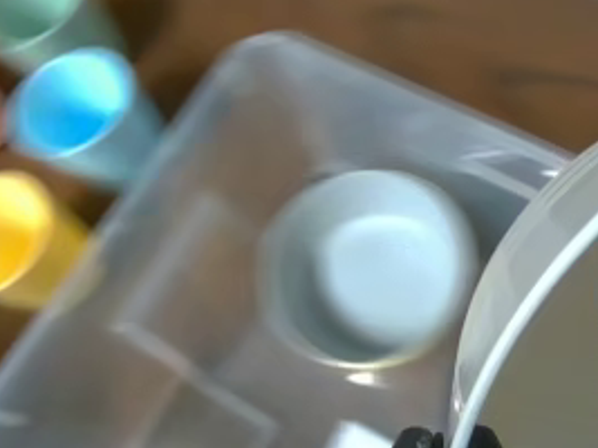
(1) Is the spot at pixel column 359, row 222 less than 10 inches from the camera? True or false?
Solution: false
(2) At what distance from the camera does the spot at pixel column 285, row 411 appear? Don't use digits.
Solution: nineteen inches
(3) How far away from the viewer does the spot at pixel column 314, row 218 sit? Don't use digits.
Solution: eighteen inches
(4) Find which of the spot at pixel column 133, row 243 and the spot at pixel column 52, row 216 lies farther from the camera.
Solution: the spot at pixel column 52, row 216
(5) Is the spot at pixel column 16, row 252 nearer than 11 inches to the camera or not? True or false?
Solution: false
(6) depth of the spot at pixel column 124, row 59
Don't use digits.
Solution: twenty-four inches
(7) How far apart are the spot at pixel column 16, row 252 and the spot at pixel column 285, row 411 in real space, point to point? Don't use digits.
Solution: eight inches
